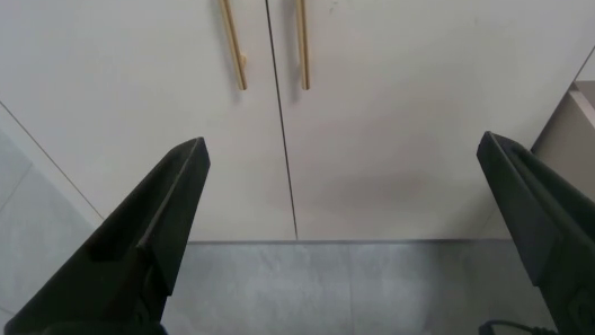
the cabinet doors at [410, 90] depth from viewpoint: 48.6cm
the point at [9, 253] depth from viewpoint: 59.5cm
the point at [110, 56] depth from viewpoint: 46.0cm
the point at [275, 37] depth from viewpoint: 43.0cm
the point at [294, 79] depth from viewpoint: 47.8cm
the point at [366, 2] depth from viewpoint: 39.2cm
